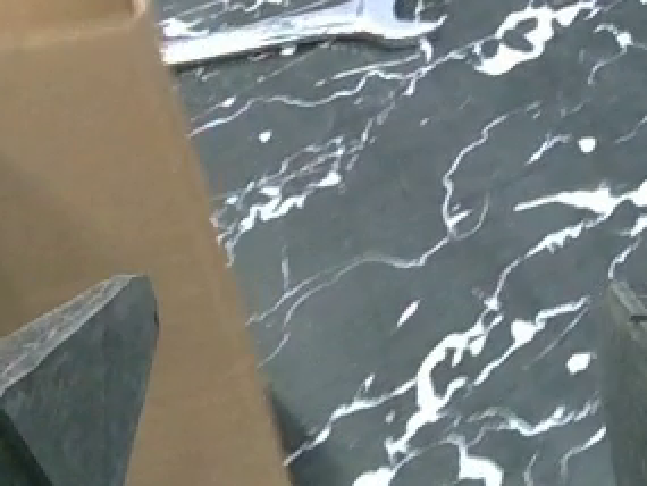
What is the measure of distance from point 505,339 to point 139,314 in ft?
0.64

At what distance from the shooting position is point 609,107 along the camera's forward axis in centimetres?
36.9

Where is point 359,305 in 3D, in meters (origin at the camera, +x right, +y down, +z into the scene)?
(0.013, 0.021, 0.342)

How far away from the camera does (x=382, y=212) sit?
0.36 meters

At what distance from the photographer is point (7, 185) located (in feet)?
0.59

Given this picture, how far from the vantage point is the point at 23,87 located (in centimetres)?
16.8

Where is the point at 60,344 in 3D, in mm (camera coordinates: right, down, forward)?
(-30, 11, 117)

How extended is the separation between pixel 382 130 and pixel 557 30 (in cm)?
8.7

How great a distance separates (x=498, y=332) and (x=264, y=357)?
0.08m

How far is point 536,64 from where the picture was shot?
389 mm

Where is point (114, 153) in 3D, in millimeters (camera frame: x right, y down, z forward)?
(-37, -16, 182)

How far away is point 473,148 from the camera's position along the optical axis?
371mm

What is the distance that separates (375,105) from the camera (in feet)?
1.29

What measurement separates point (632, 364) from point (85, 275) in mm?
112

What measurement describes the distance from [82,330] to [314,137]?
0.27 meters

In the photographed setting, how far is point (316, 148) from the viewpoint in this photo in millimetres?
386

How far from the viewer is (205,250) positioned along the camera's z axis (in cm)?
20.3
